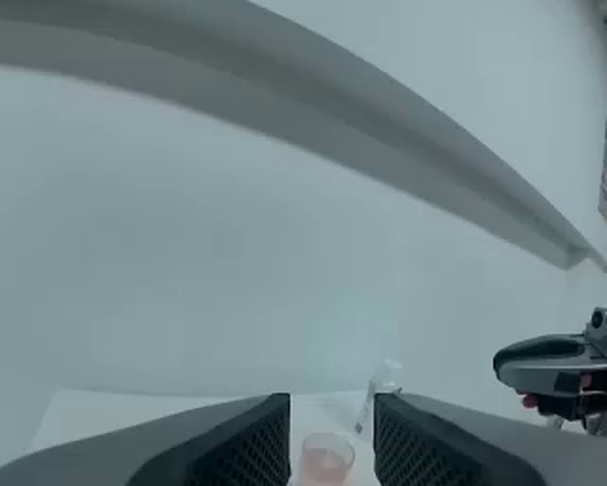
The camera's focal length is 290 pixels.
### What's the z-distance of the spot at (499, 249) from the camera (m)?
0.969

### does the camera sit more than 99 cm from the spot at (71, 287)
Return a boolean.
False

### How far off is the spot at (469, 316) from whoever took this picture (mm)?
935

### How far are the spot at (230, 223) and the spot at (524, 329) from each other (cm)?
145.7

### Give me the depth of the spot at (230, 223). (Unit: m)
0.587

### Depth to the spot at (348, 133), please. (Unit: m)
0.666

